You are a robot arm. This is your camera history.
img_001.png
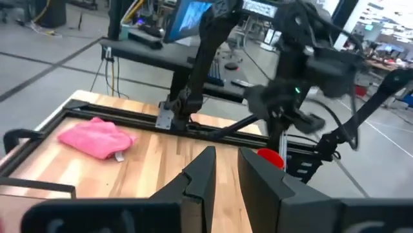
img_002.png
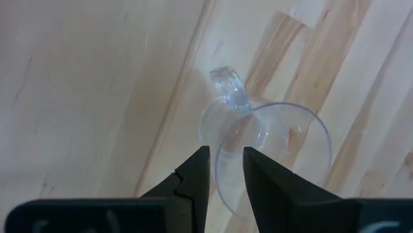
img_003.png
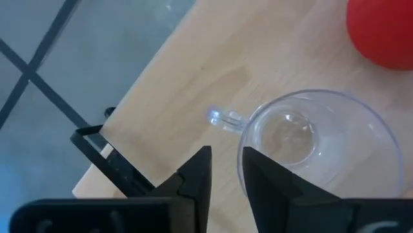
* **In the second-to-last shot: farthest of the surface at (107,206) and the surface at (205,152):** the surface at (205,152)
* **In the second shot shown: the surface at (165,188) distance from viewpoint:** 6.2cm
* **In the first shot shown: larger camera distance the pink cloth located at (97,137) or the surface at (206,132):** the surface at (206,132)
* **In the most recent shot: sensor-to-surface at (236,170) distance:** 22.8cm
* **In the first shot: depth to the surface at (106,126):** 61.7cm
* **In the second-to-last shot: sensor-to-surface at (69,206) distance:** 3.5cm
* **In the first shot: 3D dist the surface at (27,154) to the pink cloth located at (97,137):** 15.8cm
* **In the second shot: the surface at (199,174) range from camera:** 7.3cm
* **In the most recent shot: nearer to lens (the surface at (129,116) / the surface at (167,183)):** the surface at (167,183)
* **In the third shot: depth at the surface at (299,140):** 21.3cm
